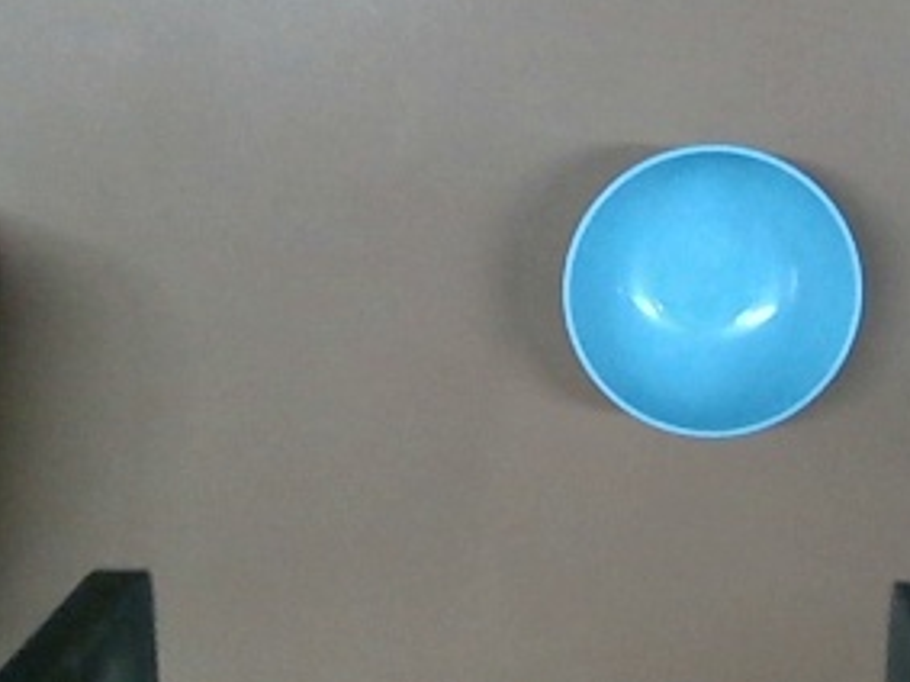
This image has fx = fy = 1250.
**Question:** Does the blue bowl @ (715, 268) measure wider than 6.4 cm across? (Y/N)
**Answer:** Y

